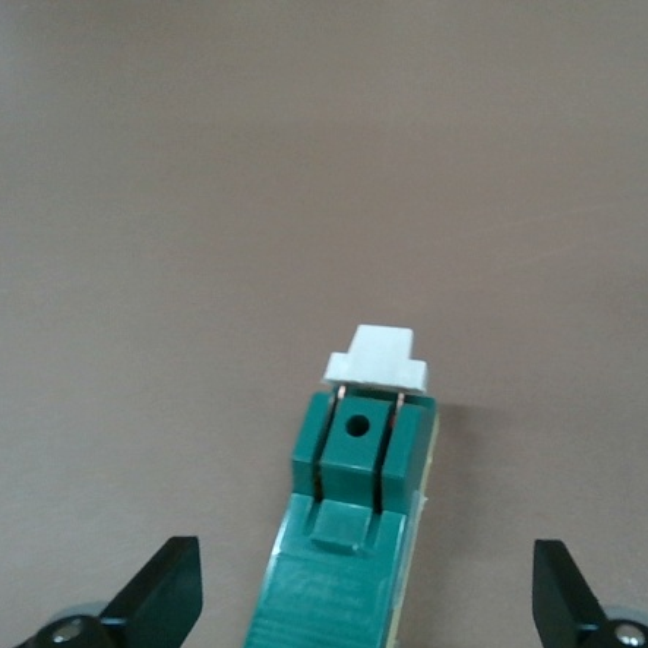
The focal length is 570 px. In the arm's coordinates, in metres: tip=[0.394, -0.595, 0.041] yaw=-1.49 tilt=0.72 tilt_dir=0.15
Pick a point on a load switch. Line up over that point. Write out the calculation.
Load switch: at (348, 585)
Going straight down, the gripper lands at: (375, 590)
Error right in the image ≈ -0.009 m
Error up in the image ≈ 0.002 m
Image right, in the arm's axes = (cos(yaw), sin(yaw)) = (cos(-1.49), sin(-1.49)) = (0.081, -0.997)
Image up, in the arm's axes = (-sin(yaw), cos(yaw)) = (0.997, 0.081)
Move = error right × image right + error up × image up = -0.009 × (0.081, -0.997) + 0.002 × (0.997, 0.081) = (0.001, 0.009) m
New position = tip + move = (0.394, -0.595) + (0.001, 0.009) = (0.395, -0.586) m
Distance to move = √(0.001² + 0.009²) = 0.009 m
Already lined up (within 0.02 m)? 0.009 < 0.02, so yes
